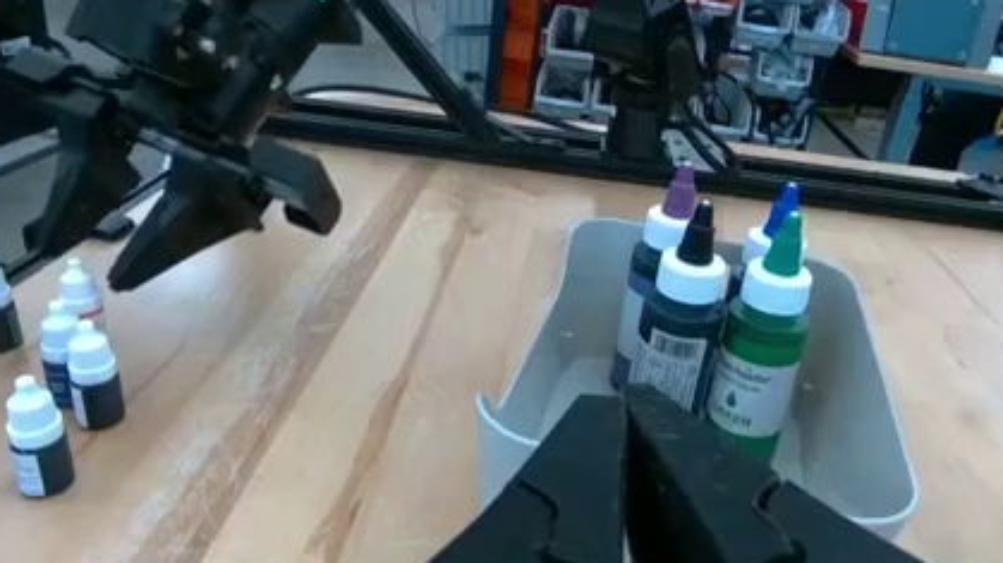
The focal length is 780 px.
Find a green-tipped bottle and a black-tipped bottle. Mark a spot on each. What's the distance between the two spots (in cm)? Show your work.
Green-tipped bottle: at (750, 394), depth ≈ 32.5 cm
Black-tipped bottle: at (681, 310), depth ≈ 32.1 cm
Offset in the image plane ≈ 4.6 cm
Depth offset = 32.5 − 32.1 = 0.4 cm
Total distance = √(offset in the image plane² + depth offset²) = √(4.6² + 0.4²) = 4.6 cm
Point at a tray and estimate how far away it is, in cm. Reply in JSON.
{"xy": [841, 456], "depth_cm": 32.6}
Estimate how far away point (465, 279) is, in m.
0.501
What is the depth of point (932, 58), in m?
2.111
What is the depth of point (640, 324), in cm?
33.6
